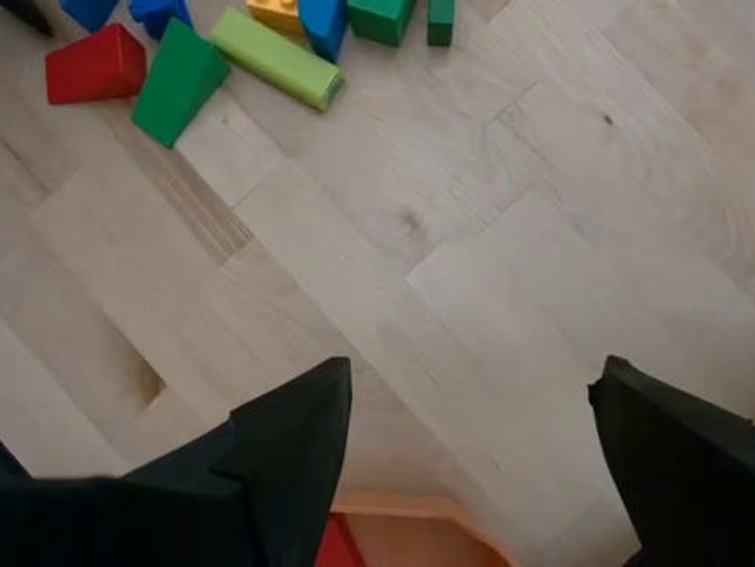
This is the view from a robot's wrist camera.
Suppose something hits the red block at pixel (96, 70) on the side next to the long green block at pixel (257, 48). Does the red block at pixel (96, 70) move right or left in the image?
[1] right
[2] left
2

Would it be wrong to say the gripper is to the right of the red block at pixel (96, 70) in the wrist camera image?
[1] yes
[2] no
2

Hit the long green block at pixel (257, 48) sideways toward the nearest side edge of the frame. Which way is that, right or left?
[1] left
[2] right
1

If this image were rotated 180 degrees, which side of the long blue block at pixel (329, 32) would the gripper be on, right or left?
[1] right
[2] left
2

